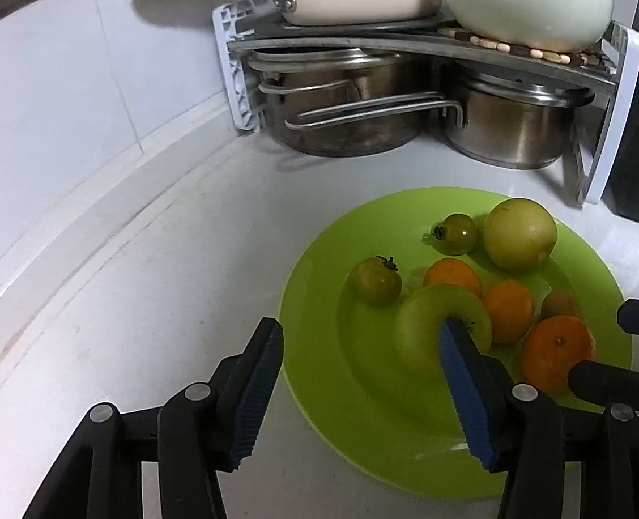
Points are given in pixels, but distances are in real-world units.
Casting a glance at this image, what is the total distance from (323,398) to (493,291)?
0.110 m

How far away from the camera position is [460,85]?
28.1cm

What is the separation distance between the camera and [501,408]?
69 mm

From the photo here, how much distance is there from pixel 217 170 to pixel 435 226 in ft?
0.821

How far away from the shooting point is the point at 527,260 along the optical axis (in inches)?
7.54

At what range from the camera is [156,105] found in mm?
321

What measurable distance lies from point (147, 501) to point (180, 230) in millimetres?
228

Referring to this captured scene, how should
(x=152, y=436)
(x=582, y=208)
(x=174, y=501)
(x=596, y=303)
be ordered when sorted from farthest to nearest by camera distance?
(x=582, y=208), (x=596, y=303), (x=152, y=436), (x=174, y=501)

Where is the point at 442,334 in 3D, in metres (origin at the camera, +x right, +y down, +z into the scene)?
(0.041, 0.026, 0.112)

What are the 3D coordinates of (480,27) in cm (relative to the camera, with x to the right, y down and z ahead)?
(12.0, -17.9, 20.4)

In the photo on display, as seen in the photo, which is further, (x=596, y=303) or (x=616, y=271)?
(x=616, y=271)

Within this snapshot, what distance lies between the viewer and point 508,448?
0.195 feet

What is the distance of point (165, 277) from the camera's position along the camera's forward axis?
0.873ft

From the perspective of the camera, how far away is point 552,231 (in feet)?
0.608

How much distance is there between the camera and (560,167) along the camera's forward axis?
0.297 meters

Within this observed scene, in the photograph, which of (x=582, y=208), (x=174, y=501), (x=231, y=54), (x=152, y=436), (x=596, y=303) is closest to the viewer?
(x=174, y=501)

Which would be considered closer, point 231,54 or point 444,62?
point 444,62

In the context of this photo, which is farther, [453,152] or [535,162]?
[453,152]

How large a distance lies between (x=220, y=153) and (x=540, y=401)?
40.5 cm

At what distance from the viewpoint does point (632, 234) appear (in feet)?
0.721

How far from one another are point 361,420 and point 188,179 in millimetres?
313

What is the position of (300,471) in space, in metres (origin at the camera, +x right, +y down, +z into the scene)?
(-0.013, 0.109, 0.156)

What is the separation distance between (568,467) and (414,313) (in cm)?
12.5
